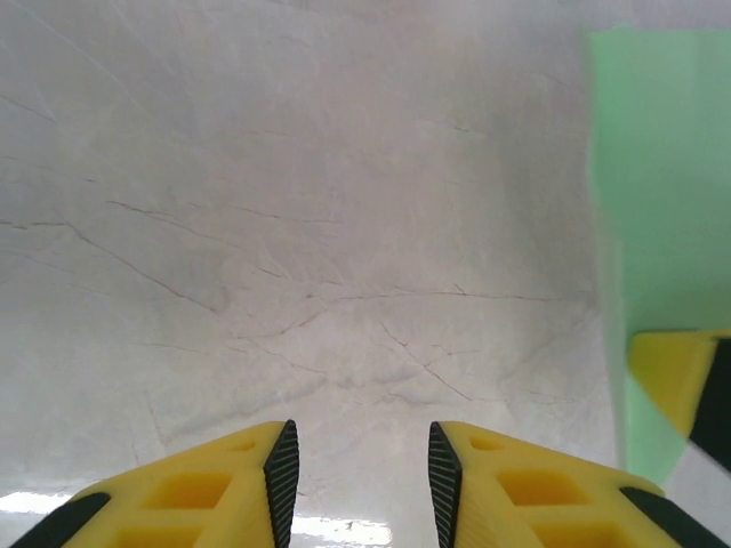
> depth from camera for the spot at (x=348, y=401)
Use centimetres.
19.3 cm
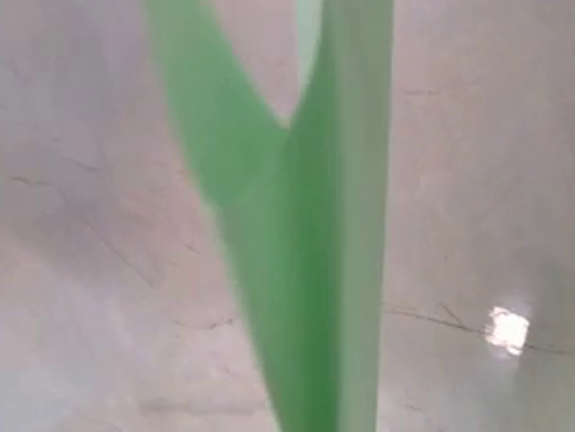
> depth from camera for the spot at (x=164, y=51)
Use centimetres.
22.7 cm
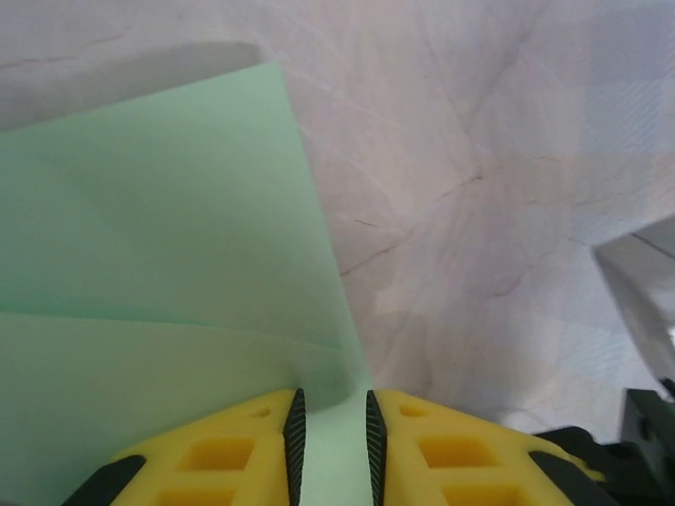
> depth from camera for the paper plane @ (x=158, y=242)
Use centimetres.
7.0 cm
